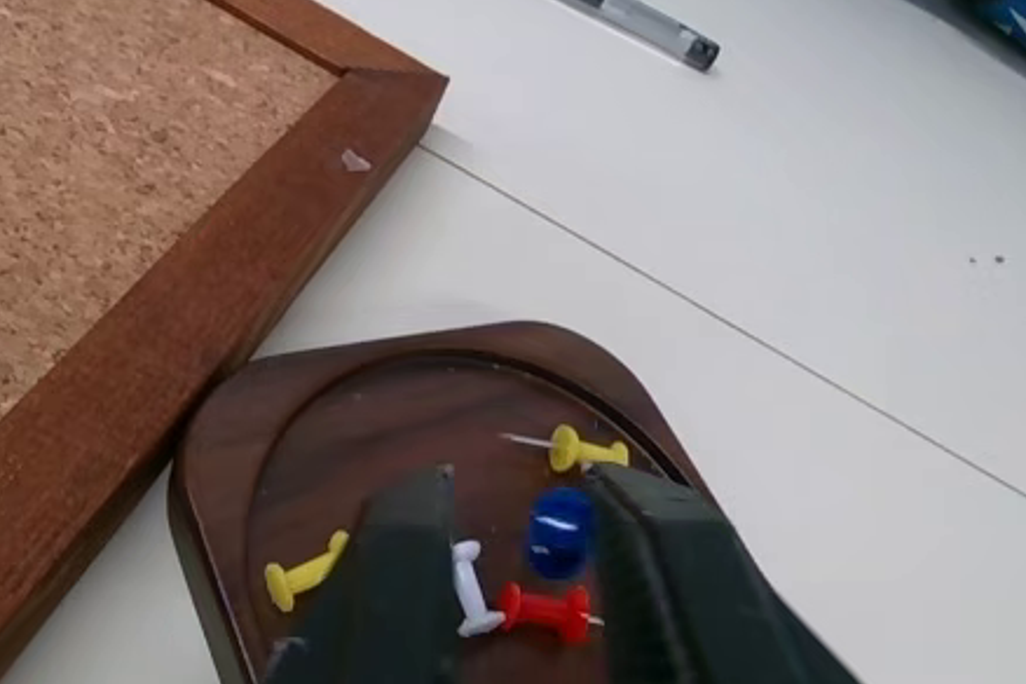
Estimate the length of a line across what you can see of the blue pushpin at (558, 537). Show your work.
Real span ~ 1.6 cm
Edge pixels: (558, 488), (558, 582)
Span in the image = 582 - 488 = 94 px
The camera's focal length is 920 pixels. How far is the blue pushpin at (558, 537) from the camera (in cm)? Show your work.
Depth = focal length * real span / span in the image = 920 * 1.6 / 94 = 15.7 cm
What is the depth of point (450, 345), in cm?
16.3
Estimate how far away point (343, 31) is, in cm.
20.1
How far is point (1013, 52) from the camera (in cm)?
40.1
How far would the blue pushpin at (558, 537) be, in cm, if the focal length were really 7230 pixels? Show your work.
Depth = focal length * real span / span in the image = 7230 * 1.6 / 94 = 123.1 cm
